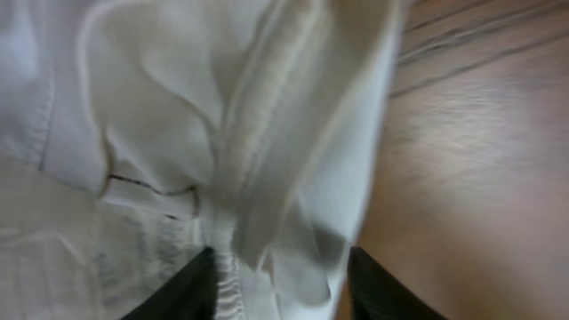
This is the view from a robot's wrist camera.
### Could you tell me how far to the left or right the white fabric at (190,106) is from the fingers, in inches? Answer in a sentence.
Relative to the jaws, the side-to-side position of the white fabric at (190,106) is 1.2 inches to the left.

### In the gripper's camera frame: up or down to point at the white fabric at (190,106)? Answer in a sentence.
Pointing the TCP at the white fabric at (190,106) means moving it in the image up.

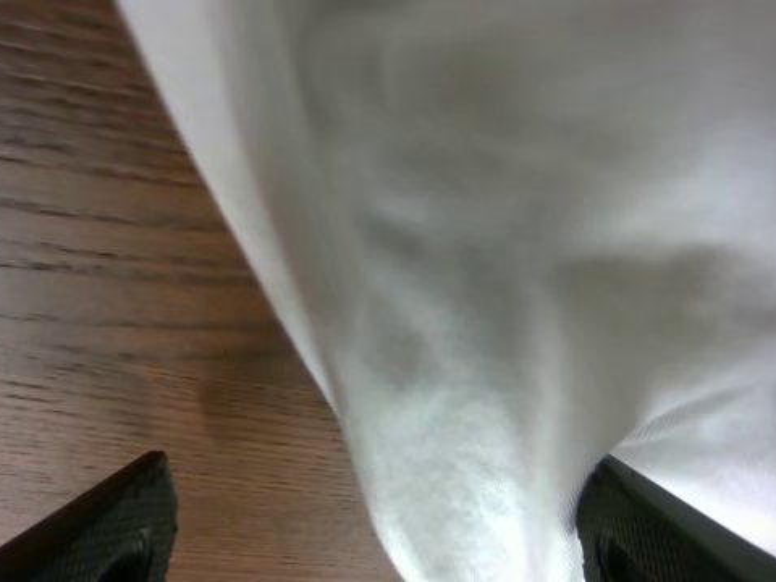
### Could you tell me how far to the left or right the white fabric at (555,193) is from the fingers, in inches? Answer in a sentence.
Relative to the jaws, the side-to-side position of the white fabric at (555,193) is 1.1 inches to the right.

### In the gripper's camera frame: up or down to point at the white fabric at (555,193)? Answer in a sentence.
Pointing the TCP at the white fabric at (555,193) means moving it in the image up.

